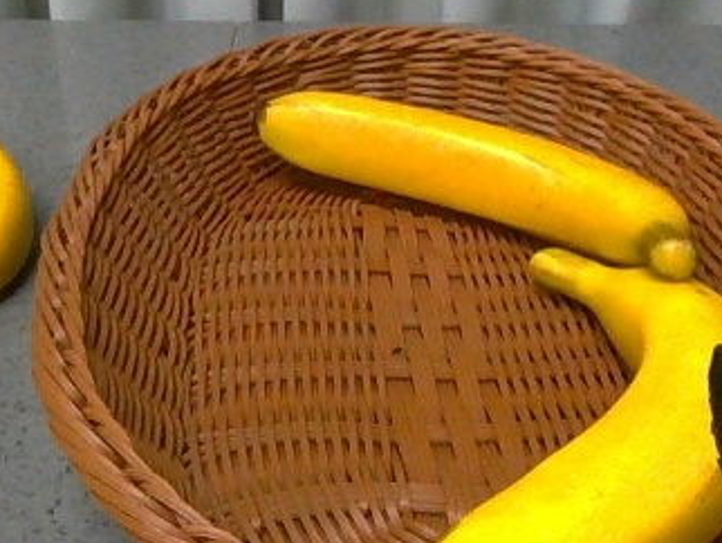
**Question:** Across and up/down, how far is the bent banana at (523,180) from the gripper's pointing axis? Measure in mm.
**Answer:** right by 103mm; down by 111mm

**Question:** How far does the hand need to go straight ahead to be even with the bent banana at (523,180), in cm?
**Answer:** 23.6cm

